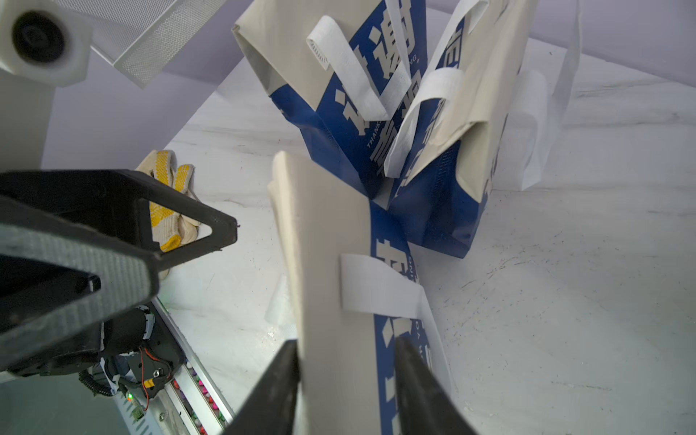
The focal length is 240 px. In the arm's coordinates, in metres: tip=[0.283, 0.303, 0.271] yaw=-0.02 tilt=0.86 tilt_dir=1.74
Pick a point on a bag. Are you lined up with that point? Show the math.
Bag: at (322, 50)
Spot straight below the gripper: (385, 327)
Offset right in the image ≈ -0.028 m
Offset up in the image ≈ 0.205 m
Image right, in the arm's axes = (cos(yaw), sin(yaw)) = (cos(-0.02), sin(-0.02)) = (1.000, -0.020)
Image up, in the arm's axes = (-sin(yaw), cos(yaw)) = (0.020, 1.000)
Move = offset right * image right + offset up * image up = -0.028 * (1.000, -0.020) + 0.205 * (0.020, 1.000) = (-0.024, 0.206) m
Target = tip + move = (0.283, 0.303) + (-0.024, 0.206) = (0.259, 0.509) m
Distance to move = sqrt((-0.024)^2 + 0.206^2) = 0.207 m
Lined up (within 0.02 m)? 0.207 >= 0.02, so no
